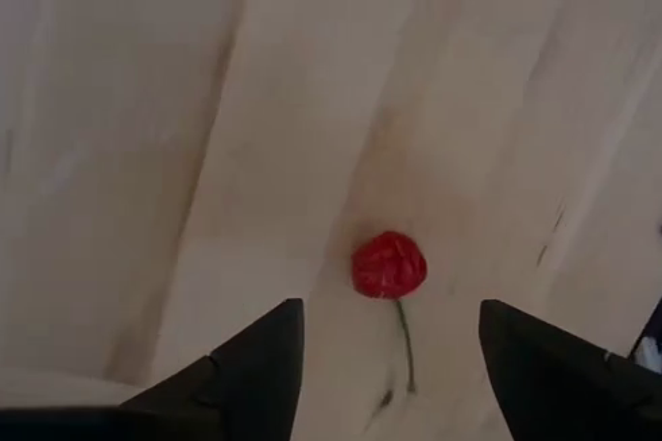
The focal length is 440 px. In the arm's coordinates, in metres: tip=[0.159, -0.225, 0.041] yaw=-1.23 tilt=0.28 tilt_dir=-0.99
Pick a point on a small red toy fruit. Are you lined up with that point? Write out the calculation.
Small red toy fruit: at (388, 265)
Going straight down, the gripper lands at: (347, 265)
Gap right in the image ≈ 0.013 m
Gap up in the image ≈ 0.002 m
Image right, in the arm's axes = (cos(yaw), sin(yaw)) = (cos(-1.23), sin(-1.23)) = (0.334, -0.942)
Image up, in the arm's axes = (-sin(yaw), cos(yaw)) = (0.942, 0.334)
Move = gap right × image right + gap up × image up = 0.013 × (0.334, -0.942) + 0.002 × (0.942, 0.334) = (0.006, -0.012) m
New position = tip + move = (0.159, -0.225) + (0.006, -0.012) = (0.165, -0.237) m
Length of the move = √(0.006² + (-0.012)²) = 0.013 m
Lined up (within 0.02 m)? 0.013 < 0.02, so yes
